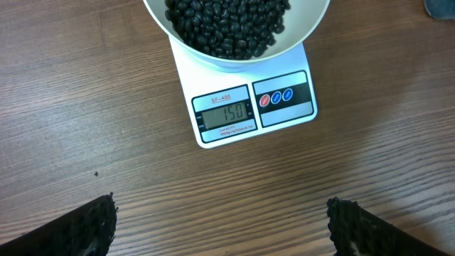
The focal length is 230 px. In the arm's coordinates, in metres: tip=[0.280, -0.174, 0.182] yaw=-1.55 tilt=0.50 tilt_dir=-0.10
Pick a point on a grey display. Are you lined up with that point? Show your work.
Grey display: at (226, 112)
Where the gripper would land: (217, 161)
Error right in the picture: about 0.009 m
Error up in the picture: about 0.059 m
Picture right, in the arm's axes = (cos(yaw), sin(yaw)) = (cos(-1.55), sin(-1.55)) = (0.021, -1.000)
Picture up, in the arm's axes = (-sin(yaw), cos(yaw)) = (1.000, 0.021)
Move = error right * picture right + error up * picture up = 0.009 * (0.021, -1.000) + 0.059 * (1.000, 0.021) = (0.059, -0.008) m
Goal = tip + move = (0.280, -0.174) + (0.059, -0.008) = (0.339, -0.182) m
Length of the move = sqrt(0.059^2 + (-0.008)^2) = 0.060 m
Lined up (within 0.02 m)? 0.060 >= 0.02, so no
